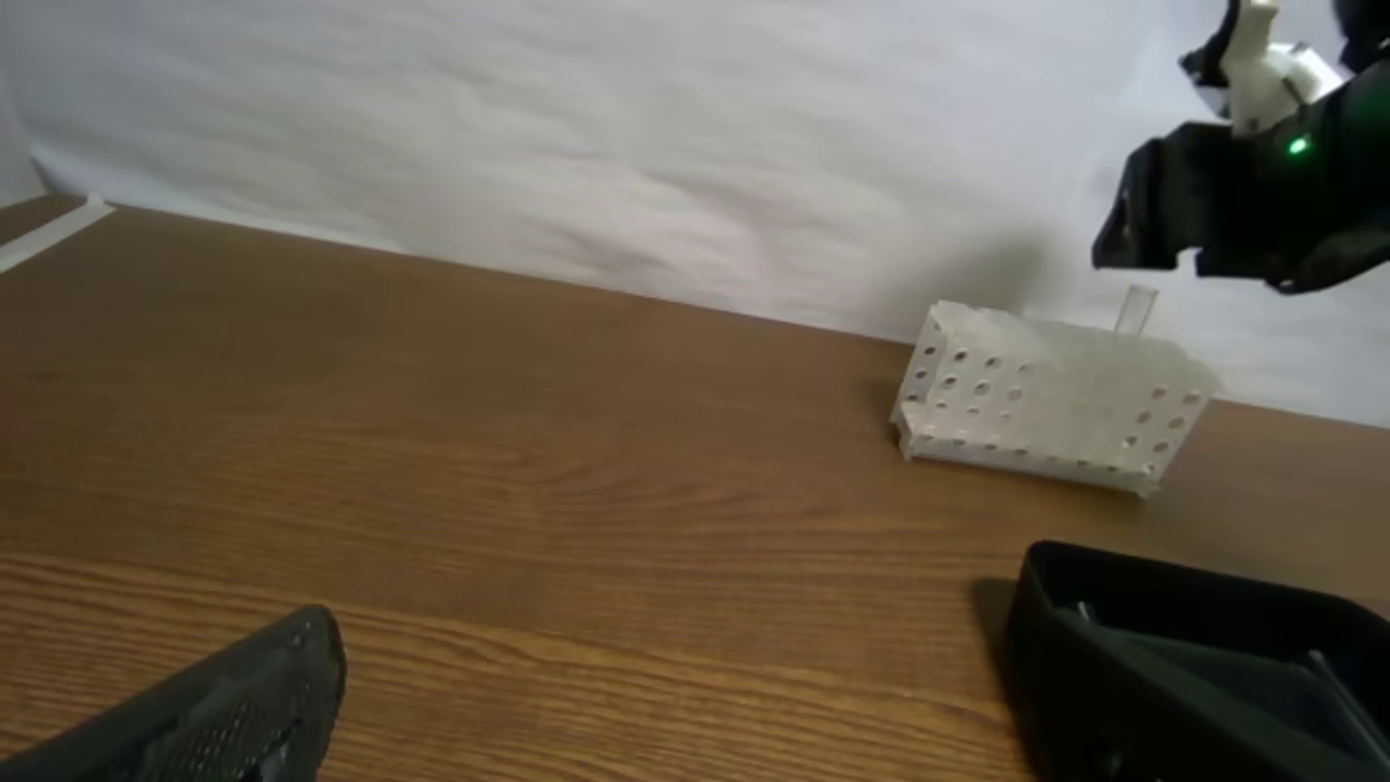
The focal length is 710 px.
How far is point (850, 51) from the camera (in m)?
0.53
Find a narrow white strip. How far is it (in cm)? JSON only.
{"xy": [94, 209], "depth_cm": 61.7}
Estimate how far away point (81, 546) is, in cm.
30.9
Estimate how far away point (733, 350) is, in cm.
57.7
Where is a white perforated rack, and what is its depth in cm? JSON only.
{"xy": [1058, 400], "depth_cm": 46.0}
